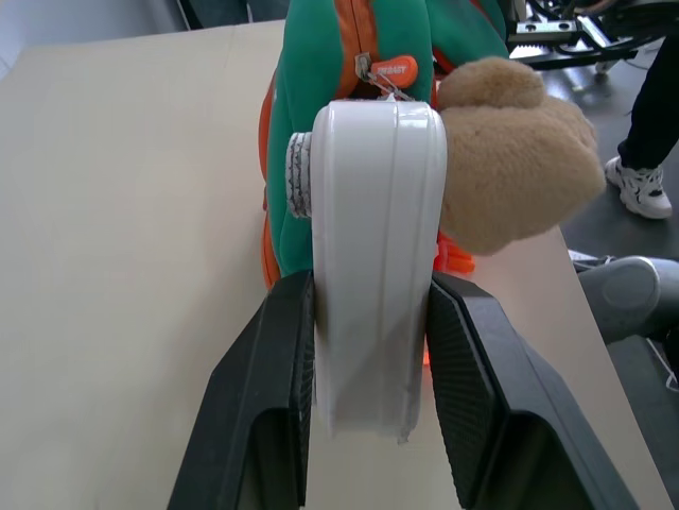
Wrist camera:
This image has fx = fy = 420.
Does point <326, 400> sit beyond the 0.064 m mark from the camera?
yes
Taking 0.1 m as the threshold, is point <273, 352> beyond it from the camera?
no
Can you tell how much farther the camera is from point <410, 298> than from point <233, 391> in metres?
0.025 m
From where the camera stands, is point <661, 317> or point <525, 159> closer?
point <525, 159>
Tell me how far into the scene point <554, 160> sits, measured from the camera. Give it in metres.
0.136 m
